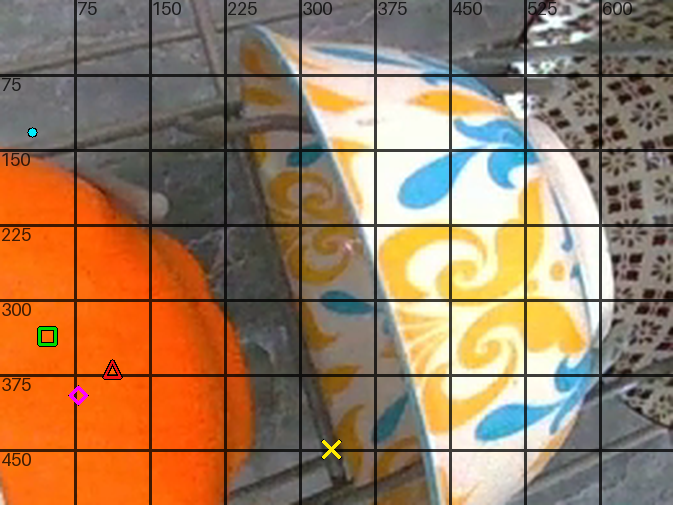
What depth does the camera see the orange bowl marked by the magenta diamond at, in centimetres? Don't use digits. Fifteen centimetres.
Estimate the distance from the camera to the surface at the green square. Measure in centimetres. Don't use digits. Fifteen centimetres.
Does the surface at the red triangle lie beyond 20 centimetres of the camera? No.
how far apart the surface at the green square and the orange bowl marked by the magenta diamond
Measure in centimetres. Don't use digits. One centimetre.
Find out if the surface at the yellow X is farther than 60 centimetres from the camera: No.
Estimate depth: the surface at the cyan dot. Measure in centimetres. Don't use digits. Twenty-seven centimetres.
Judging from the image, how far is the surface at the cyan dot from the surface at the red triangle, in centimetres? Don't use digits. Fourteen centimetres.
